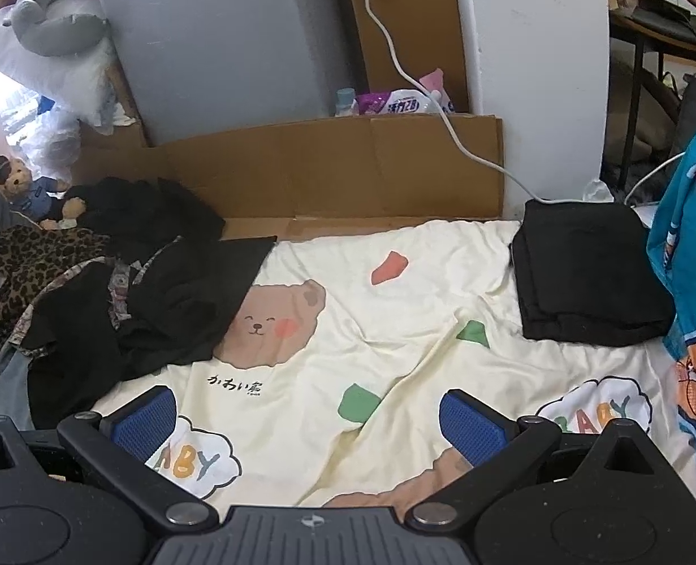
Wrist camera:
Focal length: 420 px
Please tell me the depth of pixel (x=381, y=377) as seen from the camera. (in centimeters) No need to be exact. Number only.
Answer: 56
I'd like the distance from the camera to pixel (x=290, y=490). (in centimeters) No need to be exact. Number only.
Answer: 46
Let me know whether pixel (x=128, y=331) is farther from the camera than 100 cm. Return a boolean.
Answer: false
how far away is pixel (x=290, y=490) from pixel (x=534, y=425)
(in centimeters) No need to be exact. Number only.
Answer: 44
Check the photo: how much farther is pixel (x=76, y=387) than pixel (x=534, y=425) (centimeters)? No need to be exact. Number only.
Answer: 49
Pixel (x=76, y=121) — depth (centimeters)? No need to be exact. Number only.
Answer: 82
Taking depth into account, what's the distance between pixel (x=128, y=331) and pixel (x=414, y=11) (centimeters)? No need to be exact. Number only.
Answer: 92
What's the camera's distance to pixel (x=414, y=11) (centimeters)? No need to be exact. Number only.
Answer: 84
